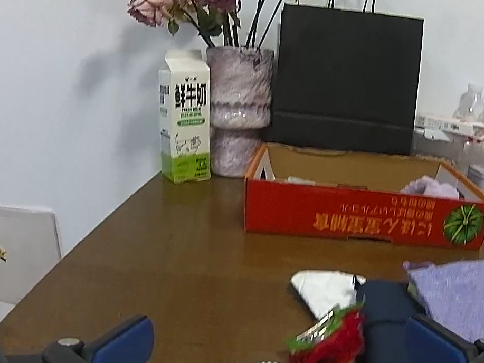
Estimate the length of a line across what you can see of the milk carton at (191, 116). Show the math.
True size ≈ 8.6 cm
Opposite edges: (160, 116), (209, 116)
Apparent size = 209 - 160 = 49 px
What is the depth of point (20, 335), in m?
0.28
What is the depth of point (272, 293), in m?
0.38
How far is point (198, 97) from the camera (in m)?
0.64
